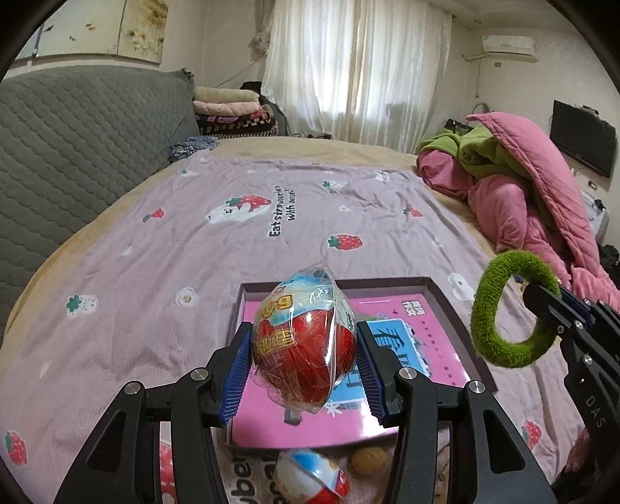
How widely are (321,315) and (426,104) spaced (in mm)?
3284

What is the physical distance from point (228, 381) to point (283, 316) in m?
0.035

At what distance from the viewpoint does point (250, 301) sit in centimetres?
34.3

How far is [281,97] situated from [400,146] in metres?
1.559

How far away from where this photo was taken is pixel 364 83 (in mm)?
2048

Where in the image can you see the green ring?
(504, 314)

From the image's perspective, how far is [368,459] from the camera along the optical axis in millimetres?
157

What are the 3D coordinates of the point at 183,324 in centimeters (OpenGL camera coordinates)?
(-16.7, -8.0, -28.9)

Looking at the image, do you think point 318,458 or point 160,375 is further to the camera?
point 160,375

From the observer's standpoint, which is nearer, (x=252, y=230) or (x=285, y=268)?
(x=285, y=268)

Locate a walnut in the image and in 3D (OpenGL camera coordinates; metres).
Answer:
(370, 459), at (0.058, -0.175, -0.157)

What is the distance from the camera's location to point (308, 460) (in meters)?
0.141

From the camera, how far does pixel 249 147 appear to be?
119.1 cm

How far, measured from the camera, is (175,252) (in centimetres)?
40.2

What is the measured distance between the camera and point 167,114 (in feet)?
3.159

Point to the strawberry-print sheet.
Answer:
(194,252)

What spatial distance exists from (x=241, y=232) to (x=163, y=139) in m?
0.963

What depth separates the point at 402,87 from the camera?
82.17 inches

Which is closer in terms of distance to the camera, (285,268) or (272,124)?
(285,268)

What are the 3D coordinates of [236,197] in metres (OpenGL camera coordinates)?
(-0.186, 0.181, -0.601)

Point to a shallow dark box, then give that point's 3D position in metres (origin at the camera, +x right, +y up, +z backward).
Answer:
(450, 310), at (0.215, -0.067, -0.307)
